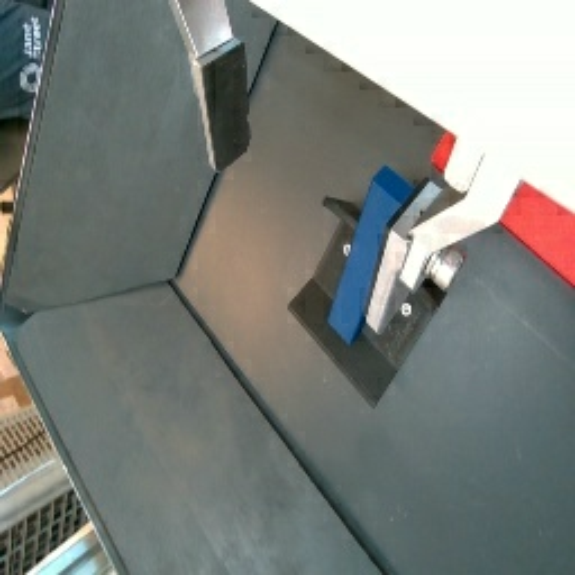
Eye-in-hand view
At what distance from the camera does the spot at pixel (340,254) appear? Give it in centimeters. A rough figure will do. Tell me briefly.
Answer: The spot at pixel (340,254) lies at roughly 38 cm from the camera.
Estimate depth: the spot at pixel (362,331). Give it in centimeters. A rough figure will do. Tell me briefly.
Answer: Seen from the camera, the spot at pixel (362,331) lies at a depth of 38 cm.
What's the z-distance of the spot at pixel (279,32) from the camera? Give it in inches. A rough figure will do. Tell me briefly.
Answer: The spot at pixel (279,32) is at a depth of 16 in.
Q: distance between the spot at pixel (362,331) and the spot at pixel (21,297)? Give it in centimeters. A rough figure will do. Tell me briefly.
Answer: The distance from the spot at pixel (362,331) to the spot at pixel (21,297) is 47 cm.
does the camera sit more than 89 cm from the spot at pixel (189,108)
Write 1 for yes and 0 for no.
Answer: 0
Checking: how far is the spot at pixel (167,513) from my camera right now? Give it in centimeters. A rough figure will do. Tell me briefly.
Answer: The depth of the spot at pixel (167,513) is 41 cm.
